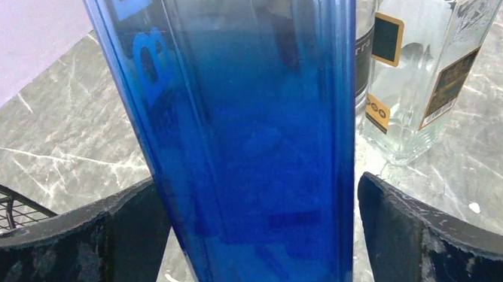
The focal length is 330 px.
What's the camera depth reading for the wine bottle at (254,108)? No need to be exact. Estimated at 9cm.
